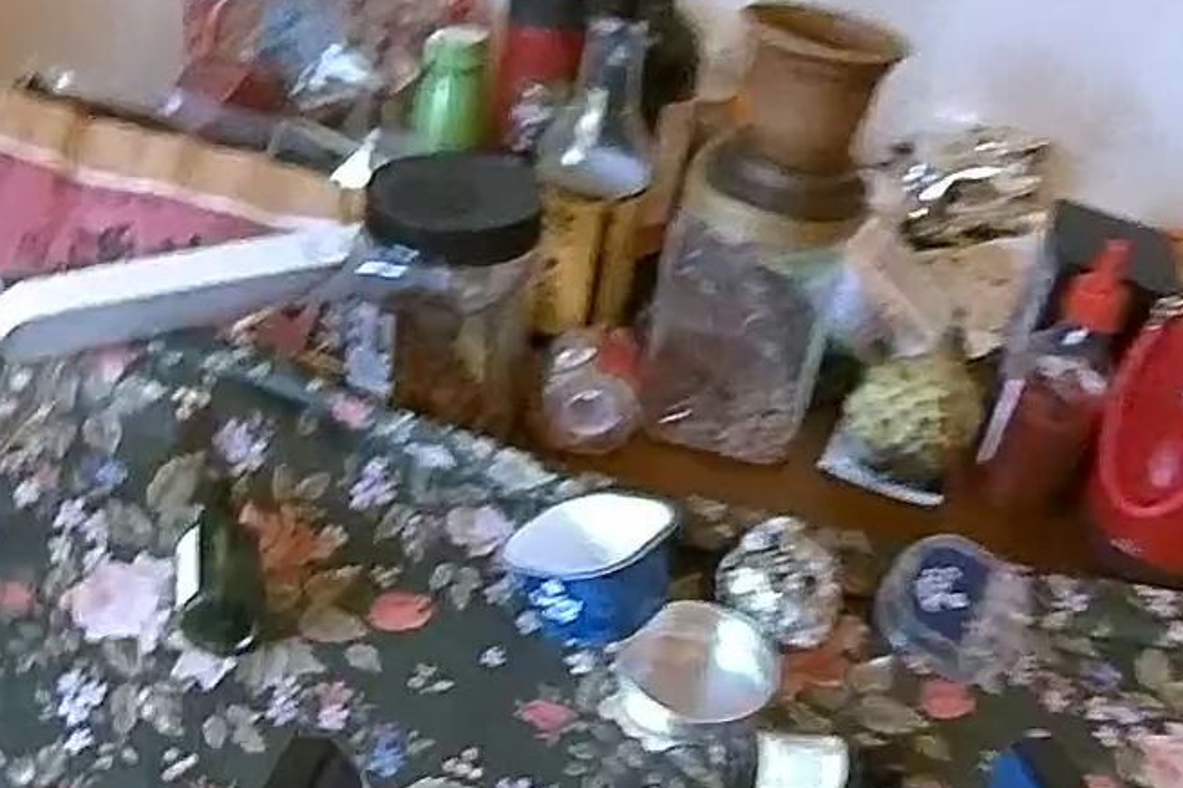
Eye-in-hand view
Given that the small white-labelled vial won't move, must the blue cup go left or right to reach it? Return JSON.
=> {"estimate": "right"}
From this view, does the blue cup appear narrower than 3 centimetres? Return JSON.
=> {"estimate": false}
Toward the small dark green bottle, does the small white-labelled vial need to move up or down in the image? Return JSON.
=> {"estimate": "up"}
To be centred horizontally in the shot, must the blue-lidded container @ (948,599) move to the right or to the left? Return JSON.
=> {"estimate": "left"}
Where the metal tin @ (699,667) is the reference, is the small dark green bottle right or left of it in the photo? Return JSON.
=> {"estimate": "left"}
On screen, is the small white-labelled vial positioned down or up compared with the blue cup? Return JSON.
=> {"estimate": "down"}
